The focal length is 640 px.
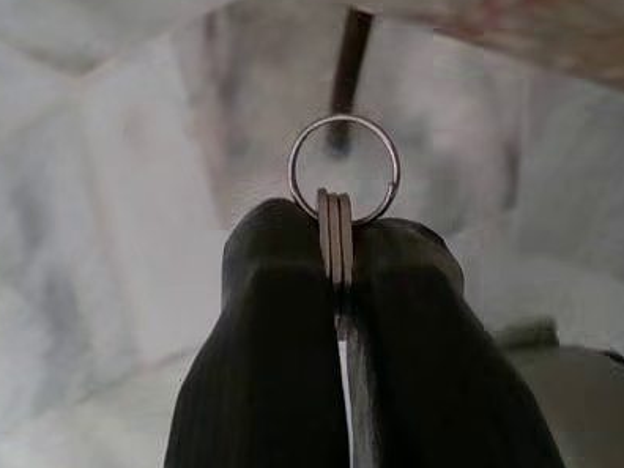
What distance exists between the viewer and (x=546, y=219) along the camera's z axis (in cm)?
67.3

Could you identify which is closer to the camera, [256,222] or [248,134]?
[256,222]

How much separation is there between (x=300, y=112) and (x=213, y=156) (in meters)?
0.104

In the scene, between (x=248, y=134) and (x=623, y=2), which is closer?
(x=623, y=2)

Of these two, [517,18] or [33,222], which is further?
[33,222]

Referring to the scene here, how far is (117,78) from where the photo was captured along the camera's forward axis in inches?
27.18

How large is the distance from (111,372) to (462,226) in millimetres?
407

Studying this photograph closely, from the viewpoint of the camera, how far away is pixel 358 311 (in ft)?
0.248

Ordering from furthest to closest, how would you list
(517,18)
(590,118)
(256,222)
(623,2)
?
(590,118) > (517,18) > (623,2) > (256,222)

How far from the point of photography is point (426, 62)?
26.62 inches

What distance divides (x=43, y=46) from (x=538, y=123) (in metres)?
0.542

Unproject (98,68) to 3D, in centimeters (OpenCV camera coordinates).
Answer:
(-23.6, -18.2, 69.2)

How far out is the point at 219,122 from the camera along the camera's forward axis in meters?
0.684

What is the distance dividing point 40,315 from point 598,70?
1.958 ft

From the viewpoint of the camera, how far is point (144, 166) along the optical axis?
0.690 meters

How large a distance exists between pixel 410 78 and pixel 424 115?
43 mm

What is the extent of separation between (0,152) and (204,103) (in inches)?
9.29

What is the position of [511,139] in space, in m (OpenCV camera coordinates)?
(0.206, -0.098, 0.672)

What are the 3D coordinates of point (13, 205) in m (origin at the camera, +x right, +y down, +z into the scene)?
(-0.332, -0.031, 0.699)

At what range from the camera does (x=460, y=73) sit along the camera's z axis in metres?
0.674

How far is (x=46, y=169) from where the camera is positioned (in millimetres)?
696

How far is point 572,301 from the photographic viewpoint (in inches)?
26.51

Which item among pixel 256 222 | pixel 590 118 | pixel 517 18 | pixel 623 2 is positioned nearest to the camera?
pixel 256 222
